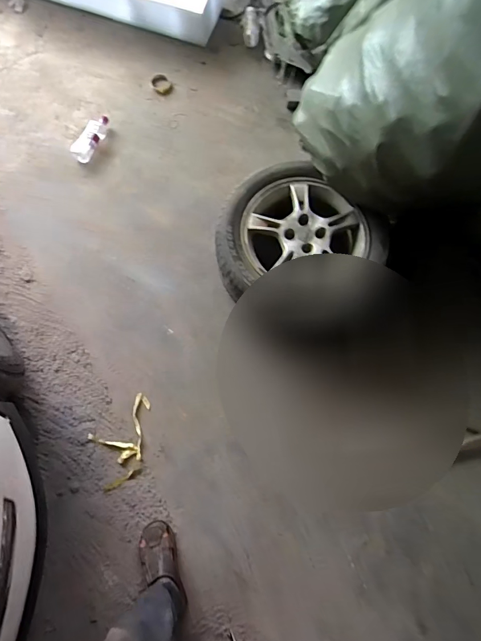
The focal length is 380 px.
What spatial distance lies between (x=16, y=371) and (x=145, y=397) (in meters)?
0.388

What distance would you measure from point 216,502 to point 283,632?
1.267 feet

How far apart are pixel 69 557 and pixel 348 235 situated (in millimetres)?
1321

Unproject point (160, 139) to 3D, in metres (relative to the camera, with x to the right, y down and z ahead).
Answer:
(-0.330, -0.750, 1.594)

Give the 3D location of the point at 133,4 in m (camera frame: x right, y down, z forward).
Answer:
(-0.454, -1.346, 1.635)

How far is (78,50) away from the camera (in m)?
1.685

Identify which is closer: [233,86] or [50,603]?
[50,603]

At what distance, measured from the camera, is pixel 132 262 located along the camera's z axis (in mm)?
1394

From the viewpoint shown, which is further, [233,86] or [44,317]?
[233,86]

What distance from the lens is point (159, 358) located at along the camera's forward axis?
136.2 cm

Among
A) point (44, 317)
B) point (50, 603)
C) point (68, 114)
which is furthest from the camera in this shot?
point (68, 114)

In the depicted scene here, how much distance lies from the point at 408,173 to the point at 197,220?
0.785 meters

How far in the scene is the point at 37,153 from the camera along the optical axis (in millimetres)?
1539

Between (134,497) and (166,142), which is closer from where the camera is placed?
(134,497)

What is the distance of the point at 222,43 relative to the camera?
5.635 feet

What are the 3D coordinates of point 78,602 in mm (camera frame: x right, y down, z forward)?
(-459, 800, 1092)

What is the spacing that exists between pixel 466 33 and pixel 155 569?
1455 mm

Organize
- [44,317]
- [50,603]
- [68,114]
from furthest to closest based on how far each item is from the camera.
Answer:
[68,114] > [44,317] > [50,603]

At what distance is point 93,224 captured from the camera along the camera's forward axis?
1439 mm

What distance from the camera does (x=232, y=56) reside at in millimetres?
1696

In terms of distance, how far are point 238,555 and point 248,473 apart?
0.754 feet

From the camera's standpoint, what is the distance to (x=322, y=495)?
1132mm

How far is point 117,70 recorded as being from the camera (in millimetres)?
1672
